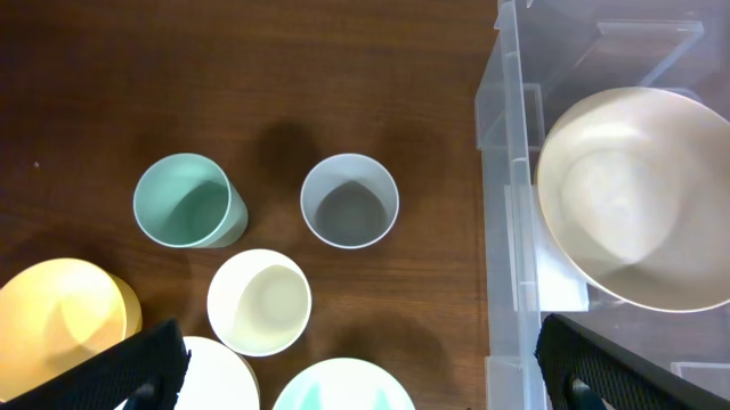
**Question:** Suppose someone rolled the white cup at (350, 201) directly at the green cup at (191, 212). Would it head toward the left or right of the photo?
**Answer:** left

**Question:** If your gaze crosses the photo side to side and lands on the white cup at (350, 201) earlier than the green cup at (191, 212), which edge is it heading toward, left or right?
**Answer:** left

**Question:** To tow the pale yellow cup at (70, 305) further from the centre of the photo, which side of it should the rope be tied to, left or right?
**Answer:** left

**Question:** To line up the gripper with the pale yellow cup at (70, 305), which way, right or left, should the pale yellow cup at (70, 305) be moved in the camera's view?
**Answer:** right

